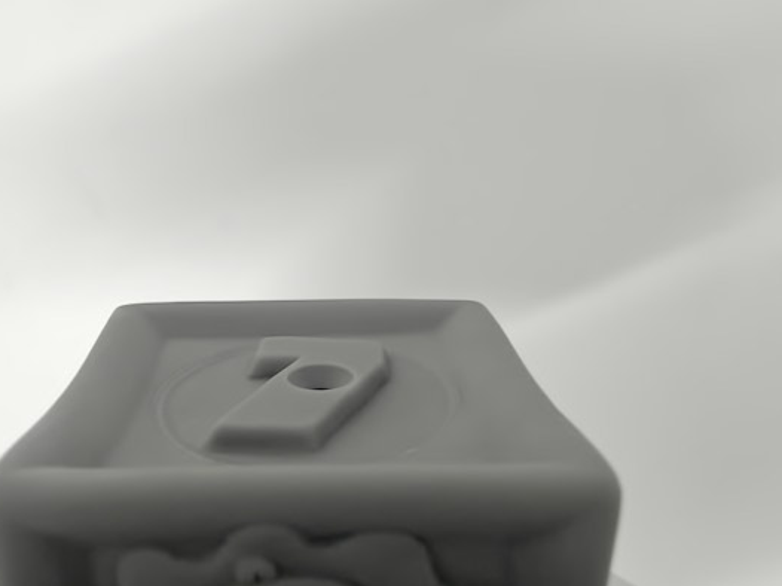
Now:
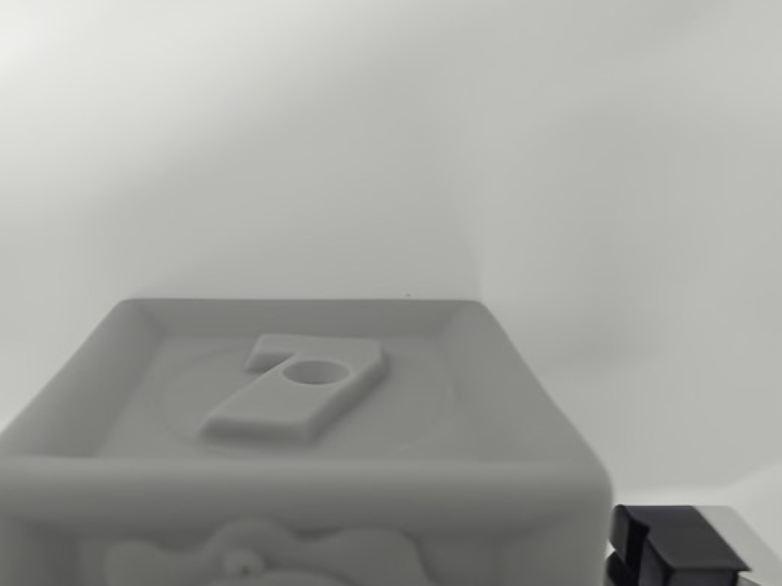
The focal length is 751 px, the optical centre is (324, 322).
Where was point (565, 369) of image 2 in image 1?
[478, 238]
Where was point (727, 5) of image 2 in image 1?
[566, 30]
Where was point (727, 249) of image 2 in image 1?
[569, 168]
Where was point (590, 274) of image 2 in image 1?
[492, 181]
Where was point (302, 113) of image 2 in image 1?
[332, 82]
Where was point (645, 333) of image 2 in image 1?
[523, 218]
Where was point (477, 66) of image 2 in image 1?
[429, 59]
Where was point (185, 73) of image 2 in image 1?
[268, 58]
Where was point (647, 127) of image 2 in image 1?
[523, 97]
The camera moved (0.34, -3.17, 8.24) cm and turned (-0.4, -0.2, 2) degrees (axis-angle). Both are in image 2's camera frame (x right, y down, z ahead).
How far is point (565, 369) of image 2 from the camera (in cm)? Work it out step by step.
In image 1: (478, 238)
Lens distortion: small
Without the rotation = (478, 238) rotated by (0.4, 0.2, -2) degrees = (478, 227)
Parallax in y = 227 - 369 = -142 px
Pixels from centre = 227 - 322 = -95 px
Depth = (focal length × move down - pixels from centre × move ahead) / parallax = (751 × (-3.17) - (-95) × 8.24) / (-142) = (-2380.67 - (-782.8)) / (-142) = -1597.87 / (-142) = 11.3 cm
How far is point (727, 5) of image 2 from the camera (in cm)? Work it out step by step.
In image 1: (566, 30)
Lens distortion: small
Without the rotation = (566, 30) rotated by (0.4, 0.2, -2) degrees = (559, 15)
Parallax in x = 559 - 727 = -168 px
Pixels from centre = 559 - 324 = 235 px
Depth = (focal length × move right - pixels from centre × move ahead) / parallax = (751 × 0.34 - 235 × 8.24) / (-168) = (255.34 - 1936.4) / (-168) = -1681.06 / (-168) = 10.0 cm
